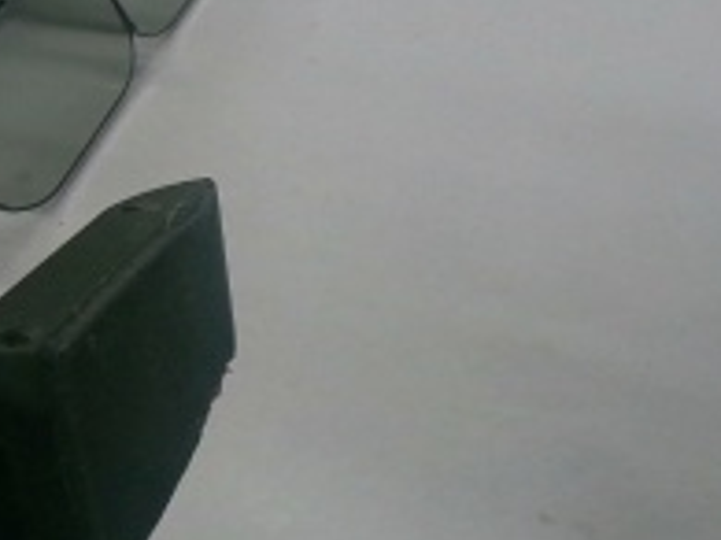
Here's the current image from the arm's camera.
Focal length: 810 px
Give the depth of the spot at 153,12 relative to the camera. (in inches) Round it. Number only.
9
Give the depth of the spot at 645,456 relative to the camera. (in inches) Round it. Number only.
6
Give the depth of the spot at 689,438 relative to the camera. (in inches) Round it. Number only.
6
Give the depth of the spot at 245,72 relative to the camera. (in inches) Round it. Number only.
9
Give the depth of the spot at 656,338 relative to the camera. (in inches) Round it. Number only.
6
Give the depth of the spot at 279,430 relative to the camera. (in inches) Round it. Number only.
7
